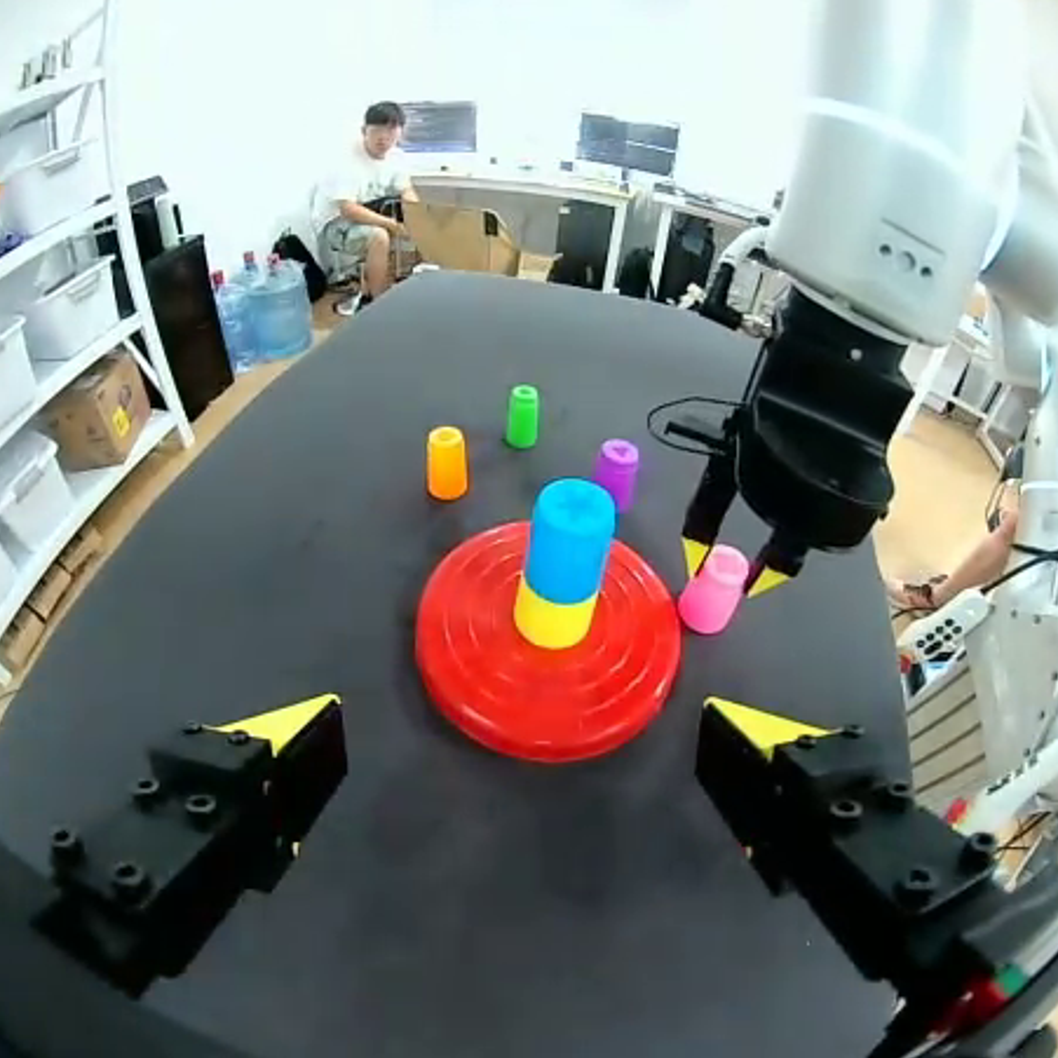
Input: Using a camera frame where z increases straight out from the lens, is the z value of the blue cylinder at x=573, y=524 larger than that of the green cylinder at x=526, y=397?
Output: no
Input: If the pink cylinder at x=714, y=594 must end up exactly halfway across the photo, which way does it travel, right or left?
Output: left
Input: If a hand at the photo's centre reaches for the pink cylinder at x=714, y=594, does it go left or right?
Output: right
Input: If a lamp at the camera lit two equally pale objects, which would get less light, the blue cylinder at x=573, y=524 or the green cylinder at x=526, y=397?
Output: the green cylinder
